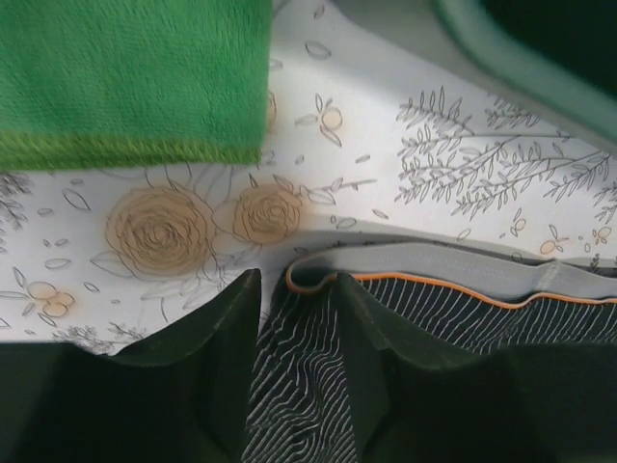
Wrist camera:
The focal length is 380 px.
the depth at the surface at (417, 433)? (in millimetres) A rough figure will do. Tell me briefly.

Maybe 57 mm.

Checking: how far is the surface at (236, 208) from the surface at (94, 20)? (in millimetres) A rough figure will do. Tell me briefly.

About 73 mm, straight-line.

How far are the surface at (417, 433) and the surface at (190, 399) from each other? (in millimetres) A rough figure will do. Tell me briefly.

Around 36 mm, point to point.

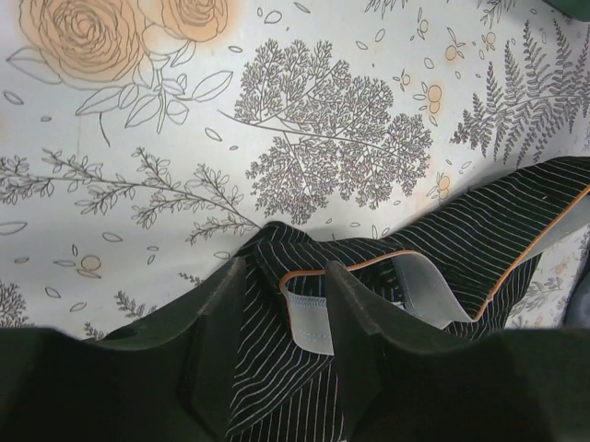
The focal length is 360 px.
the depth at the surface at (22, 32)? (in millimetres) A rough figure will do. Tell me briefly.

Maybe 120 mm.

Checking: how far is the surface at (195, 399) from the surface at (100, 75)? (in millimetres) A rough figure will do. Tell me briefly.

About 121 mm, straight-line.

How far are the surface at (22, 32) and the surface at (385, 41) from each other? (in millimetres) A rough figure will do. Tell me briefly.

Around 157 mm, point to point.

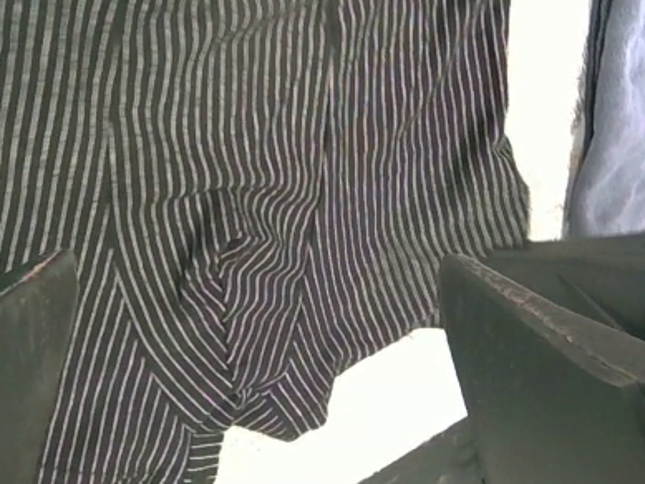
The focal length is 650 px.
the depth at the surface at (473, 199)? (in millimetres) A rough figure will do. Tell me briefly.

Maybe 364 mm.

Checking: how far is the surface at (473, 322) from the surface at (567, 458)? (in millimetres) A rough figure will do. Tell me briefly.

About 41 mm, straight-line.

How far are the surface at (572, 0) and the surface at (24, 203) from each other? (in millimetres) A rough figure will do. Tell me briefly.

Around 298 mm, point to point.

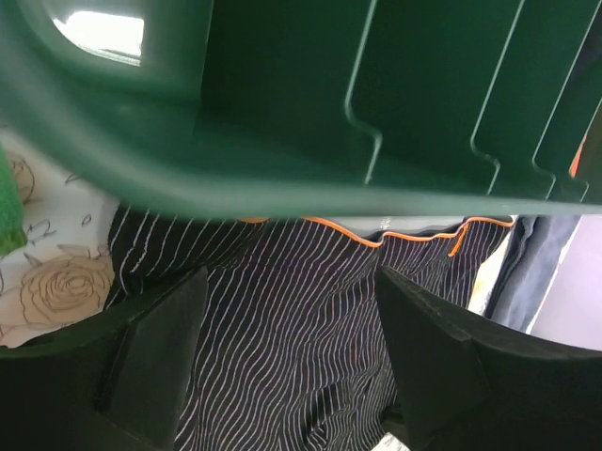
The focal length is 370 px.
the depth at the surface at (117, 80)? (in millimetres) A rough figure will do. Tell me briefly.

Maybe 105 mm.

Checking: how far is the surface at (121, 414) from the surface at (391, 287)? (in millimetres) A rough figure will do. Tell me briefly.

About 87 mm, straight-line.

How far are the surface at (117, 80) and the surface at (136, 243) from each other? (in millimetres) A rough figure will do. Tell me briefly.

Around 54 mm, point to point.

